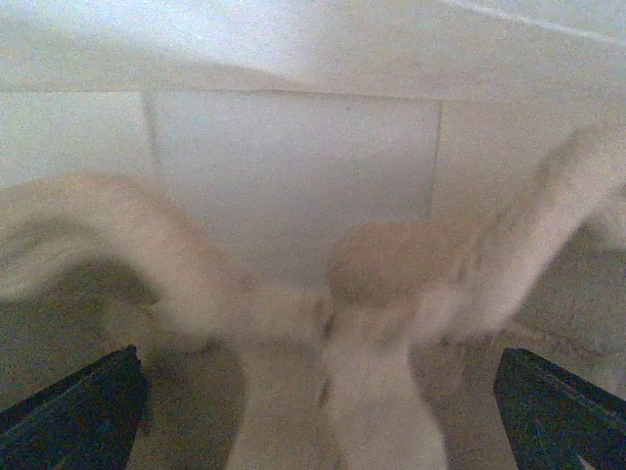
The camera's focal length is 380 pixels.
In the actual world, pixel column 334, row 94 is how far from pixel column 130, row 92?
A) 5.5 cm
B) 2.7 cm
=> A) 5.5 cm
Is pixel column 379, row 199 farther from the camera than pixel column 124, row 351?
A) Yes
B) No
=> A) Yes
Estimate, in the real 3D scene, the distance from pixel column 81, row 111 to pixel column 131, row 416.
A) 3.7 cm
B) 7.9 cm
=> B) 7.9 cm
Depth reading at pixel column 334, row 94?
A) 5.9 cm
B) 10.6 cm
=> B) 10.6 cm
